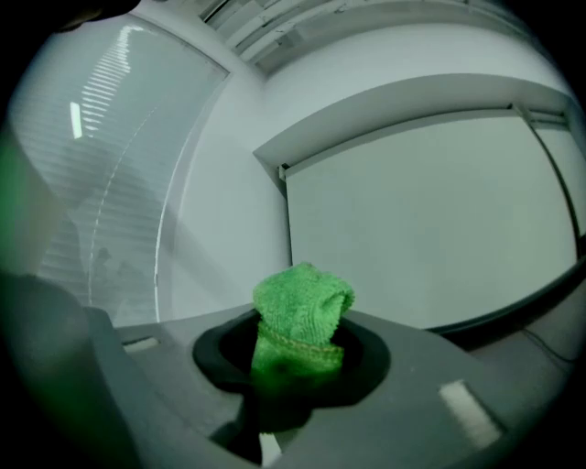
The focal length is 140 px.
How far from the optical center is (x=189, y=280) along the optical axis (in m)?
0.28

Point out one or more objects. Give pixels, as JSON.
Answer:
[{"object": "cloth", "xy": [301, 316]}]

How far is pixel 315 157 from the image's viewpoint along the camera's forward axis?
565 mm

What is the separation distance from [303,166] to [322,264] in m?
0.43

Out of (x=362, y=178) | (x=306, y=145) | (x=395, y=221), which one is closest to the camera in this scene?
(x=395, y=221)

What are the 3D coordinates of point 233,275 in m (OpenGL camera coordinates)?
(-0.179, -0.125, -0.384)

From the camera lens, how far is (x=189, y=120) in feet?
1.12

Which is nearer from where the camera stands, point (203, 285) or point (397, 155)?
point (203, 285)

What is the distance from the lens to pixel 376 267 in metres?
0.37

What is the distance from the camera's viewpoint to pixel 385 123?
408 mm

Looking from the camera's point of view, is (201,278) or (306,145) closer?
(201,278)

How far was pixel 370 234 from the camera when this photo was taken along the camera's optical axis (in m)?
0.40

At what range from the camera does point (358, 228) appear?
421mm

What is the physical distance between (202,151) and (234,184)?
15.5cm

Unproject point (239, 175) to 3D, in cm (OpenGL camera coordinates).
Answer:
(-20.6, 21.9, -48.0)

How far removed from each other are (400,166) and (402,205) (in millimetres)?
142

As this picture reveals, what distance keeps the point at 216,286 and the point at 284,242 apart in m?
0.36

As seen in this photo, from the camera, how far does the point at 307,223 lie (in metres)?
0.53
